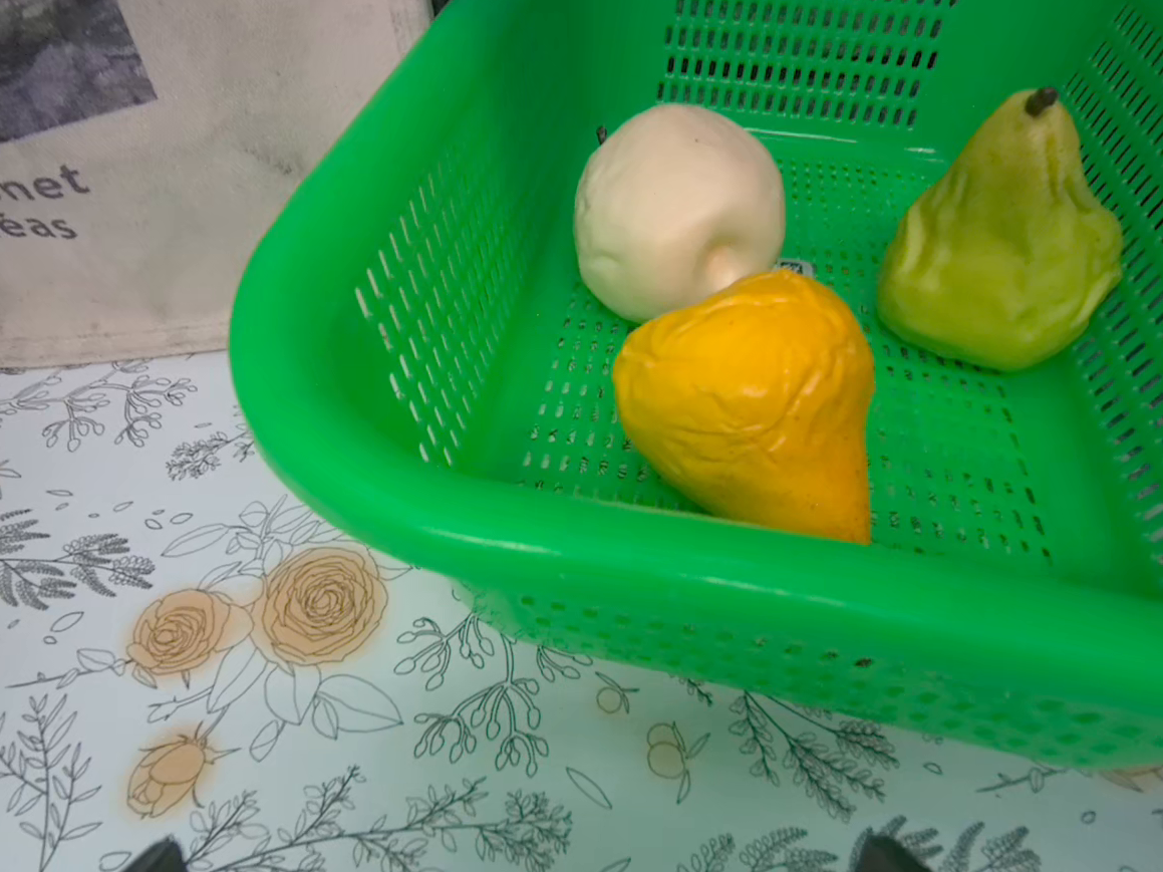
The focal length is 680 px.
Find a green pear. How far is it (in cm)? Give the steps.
Location: (1000, 263)
Edges: (940, 180), (1092, 313)
Size in the image = √((1092 − 940)² + (313 − 180)²) = 202 px
Physical size ≈ 6.5 cm
Distance = focal length × physical size / size in the image = 680 × 6.5 / 202 = 21.9 cm
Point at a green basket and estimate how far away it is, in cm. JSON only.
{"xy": [1161, 568], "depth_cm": 19.2}
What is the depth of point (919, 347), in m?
0.27
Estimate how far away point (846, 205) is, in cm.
32.8
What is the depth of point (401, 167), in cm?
17.2
